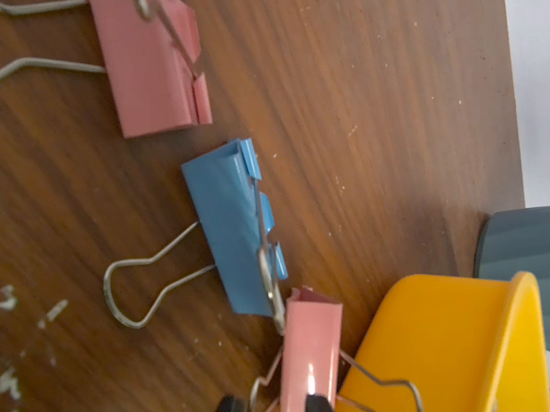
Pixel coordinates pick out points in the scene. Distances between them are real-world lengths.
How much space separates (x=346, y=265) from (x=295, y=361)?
0.229 ft

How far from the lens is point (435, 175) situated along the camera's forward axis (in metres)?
0.262

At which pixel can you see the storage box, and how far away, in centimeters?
(449,350), 15.1 centimeters

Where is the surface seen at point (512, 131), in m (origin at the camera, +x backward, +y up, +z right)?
(-0.423, 0.082, 0.279)

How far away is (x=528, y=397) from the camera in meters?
0.258

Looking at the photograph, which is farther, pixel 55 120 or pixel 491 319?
pixel 491 319

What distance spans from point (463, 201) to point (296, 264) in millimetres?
221

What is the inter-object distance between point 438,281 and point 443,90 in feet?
0.475

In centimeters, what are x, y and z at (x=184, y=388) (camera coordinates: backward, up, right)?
(-11.7, -5.5, -2.9)

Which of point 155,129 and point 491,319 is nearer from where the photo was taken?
point 155,129

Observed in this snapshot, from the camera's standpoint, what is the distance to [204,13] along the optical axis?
114 millimetres

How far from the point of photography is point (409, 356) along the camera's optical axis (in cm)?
15.9

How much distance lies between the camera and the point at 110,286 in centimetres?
9.8

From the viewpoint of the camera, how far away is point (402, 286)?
198mm

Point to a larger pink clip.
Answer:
(140, 18)

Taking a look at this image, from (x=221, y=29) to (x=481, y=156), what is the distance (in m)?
0.305

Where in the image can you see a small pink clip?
(312, 367)

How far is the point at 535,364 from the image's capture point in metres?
0.232

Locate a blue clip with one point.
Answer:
[233,228]

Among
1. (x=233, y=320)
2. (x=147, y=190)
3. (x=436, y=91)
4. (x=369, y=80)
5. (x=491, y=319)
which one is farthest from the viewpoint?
(x=436, y=91)

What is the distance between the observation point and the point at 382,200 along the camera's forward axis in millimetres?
207
